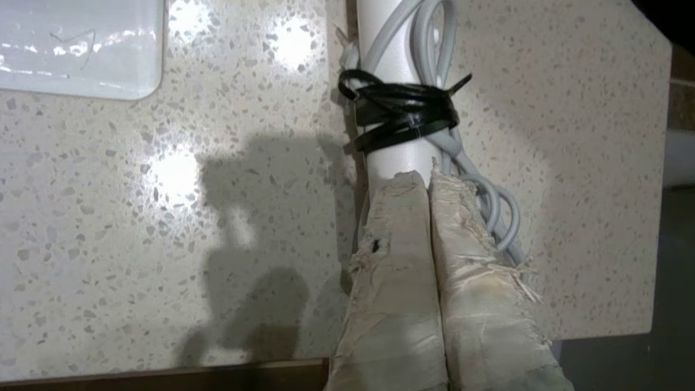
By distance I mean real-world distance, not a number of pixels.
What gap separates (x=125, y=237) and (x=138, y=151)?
4.1 cm

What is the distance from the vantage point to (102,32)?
22.2 cm

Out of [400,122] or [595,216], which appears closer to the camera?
[400,122]

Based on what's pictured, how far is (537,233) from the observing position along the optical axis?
277 mm

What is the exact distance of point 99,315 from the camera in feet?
0.731

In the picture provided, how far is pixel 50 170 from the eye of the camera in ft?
0.716

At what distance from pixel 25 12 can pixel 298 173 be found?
13.6 cm

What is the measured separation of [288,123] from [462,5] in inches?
4.77

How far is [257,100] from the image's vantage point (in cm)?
23.9

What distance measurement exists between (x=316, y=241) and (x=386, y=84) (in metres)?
0.094

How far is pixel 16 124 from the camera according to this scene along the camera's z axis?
0.215 m

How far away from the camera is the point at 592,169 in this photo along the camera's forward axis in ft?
0.941

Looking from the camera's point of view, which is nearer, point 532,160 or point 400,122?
point 400,122

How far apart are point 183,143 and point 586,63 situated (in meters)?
0.244

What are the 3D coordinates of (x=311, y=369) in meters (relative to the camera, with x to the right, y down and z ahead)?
(-0.018, 0.091, 0.241)

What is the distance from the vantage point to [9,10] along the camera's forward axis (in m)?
0.214

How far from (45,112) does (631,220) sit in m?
0.339

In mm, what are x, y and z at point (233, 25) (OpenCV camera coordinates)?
(-55, -83, 236)

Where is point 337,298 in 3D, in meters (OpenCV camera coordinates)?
(-0.005, 0.056, 0.250)

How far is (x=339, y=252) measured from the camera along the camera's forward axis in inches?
9.82
